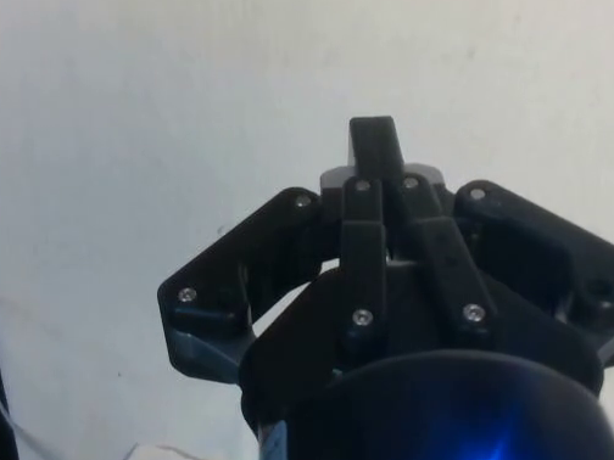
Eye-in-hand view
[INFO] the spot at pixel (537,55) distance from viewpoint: 53 cm
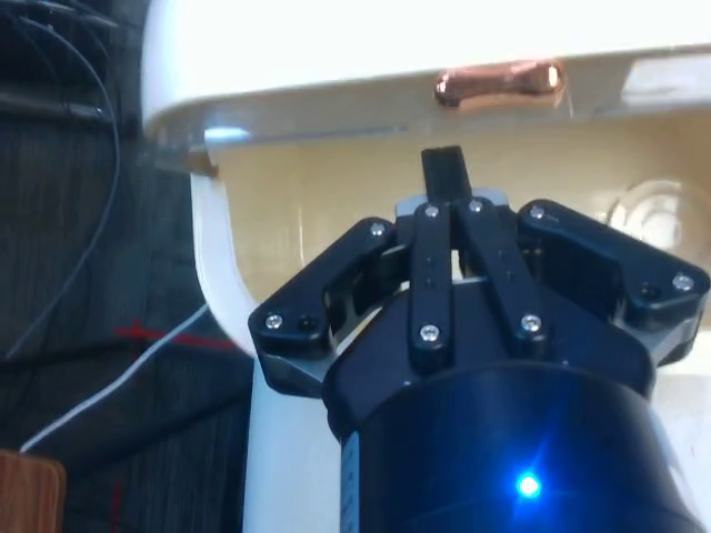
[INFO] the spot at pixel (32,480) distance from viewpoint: 62 cm
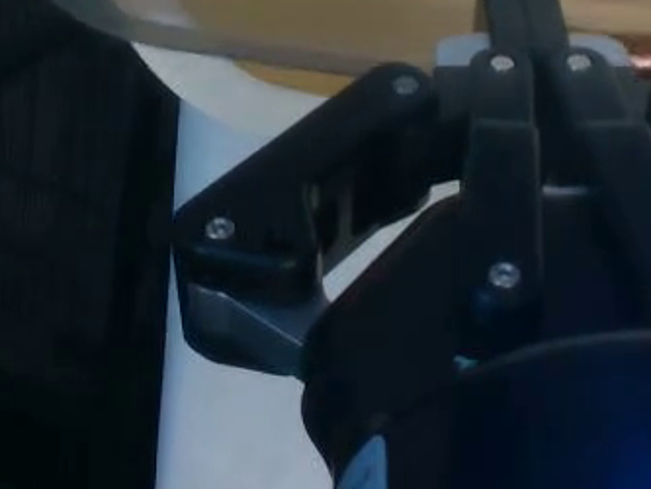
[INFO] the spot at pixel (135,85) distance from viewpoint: 146 cm
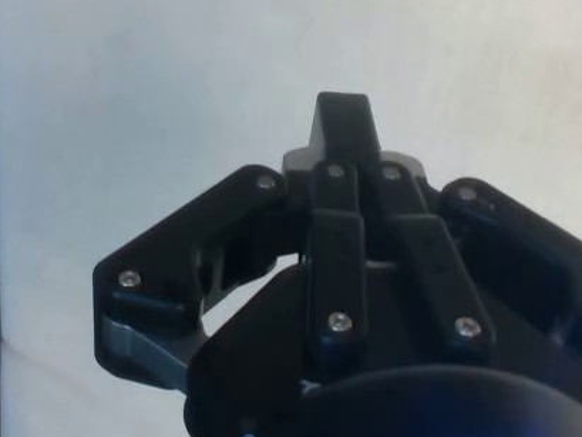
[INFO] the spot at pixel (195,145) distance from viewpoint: 44 cm
